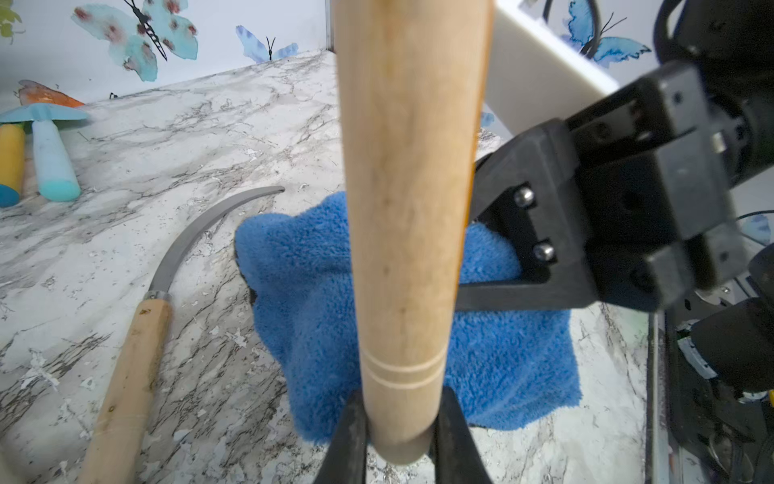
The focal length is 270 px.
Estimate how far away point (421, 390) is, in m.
0.066
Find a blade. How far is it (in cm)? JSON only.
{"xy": [178, 249], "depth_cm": 25.3}
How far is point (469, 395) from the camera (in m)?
0.097
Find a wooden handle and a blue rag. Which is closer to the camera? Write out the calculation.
Wooden handle: pixel (122, 420), depth ≈ 16.0 cm
Blue rag: pixel (512, 367), depth ≈ 10.0 cm
Comparison: 10.0 < 16.0
Closer: blue rag
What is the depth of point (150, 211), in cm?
27.4
